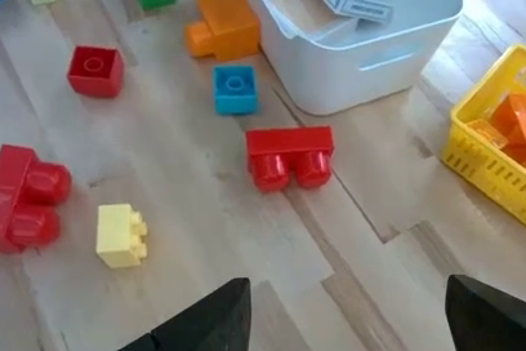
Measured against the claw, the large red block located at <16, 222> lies left.
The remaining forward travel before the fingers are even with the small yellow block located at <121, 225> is 150 mm.
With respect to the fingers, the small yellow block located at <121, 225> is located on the left.
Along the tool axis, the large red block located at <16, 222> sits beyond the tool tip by 146 mm.
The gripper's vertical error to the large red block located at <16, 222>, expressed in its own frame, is 31 mm down.
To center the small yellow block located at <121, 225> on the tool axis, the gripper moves 133 mm to the left and 34 mm down.
